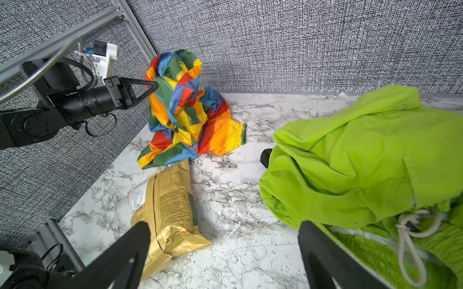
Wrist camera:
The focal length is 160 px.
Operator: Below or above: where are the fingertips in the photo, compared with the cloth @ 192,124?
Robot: In the photo, the fingertips are below the cloth @ 192,124.
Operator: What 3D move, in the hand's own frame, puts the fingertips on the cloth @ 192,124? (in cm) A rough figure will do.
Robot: In gripper coordinates, the offset from the fingertips to the cloth @ 192,124 is 9 cm to the left, 9 cm down and 37 cm forward.
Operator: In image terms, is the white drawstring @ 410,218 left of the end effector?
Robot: no
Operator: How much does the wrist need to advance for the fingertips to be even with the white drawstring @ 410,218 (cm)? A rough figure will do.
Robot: 8 cm from the fingertips.
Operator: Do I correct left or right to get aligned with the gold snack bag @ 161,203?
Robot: The answer is left.
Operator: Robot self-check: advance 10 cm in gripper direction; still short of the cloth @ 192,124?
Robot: yes
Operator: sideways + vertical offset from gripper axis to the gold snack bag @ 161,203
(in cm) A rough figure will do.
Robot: It's 15 cm to the left and 21 cm down.
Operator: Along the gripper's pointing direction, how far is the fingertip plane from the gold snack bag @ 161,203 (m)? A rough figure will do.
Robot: Approx. 0.22 m.
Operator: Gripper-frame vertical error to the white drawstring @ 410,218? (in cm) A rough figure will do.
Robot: The gripper should go 9 cm down.
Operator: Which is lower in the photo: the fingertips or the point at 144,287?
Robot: In the photo, the point at 144,287 appears lower than the fingertips.
